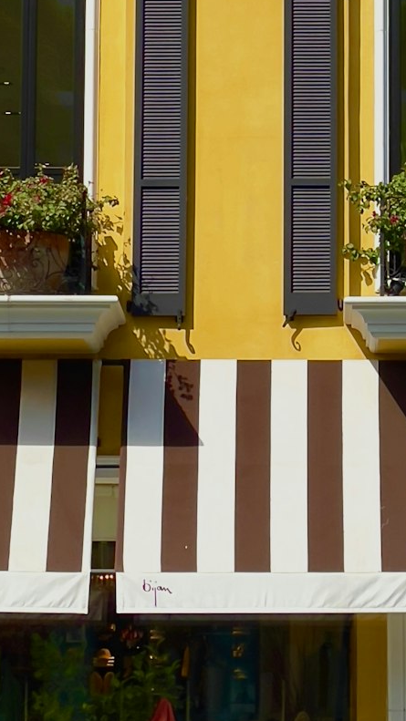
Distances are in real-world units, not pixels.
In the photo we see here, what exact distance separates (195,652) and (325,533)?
144 cm

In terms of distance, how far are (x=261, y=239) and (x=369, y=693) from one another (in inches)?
126

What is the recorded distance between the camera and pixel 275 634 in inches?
491

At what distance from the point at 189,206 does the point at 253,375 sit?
4.18 ft

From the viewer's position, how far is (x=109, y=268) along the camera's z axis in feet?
40.9

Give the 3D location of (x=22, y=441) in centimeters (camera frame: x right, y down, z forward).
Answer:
(-121, 55, 1215)

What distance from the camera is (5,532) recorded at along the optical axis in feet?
38.8

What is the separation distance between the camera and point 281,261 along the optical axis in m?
12.5

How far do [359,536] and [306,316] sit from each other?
5.24ft

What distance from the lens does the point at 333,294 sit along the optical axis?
1231 cm

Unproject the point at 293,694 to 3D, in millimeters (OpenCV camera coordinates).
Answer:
(623, 2296, 12437)

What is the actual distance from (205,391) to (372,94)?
7.95 ft

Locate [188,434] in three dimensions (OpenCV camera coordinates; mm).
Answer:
(-98, 497, 12138)

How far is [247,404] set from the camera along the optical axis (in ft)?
40.0

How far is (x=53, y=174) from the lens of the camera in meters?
12.6

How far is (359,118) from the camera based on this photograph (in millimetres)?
12599

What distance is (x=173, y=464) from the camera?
475 inches

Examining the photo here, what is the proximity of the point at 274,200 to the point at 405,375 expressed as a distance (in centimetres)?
152
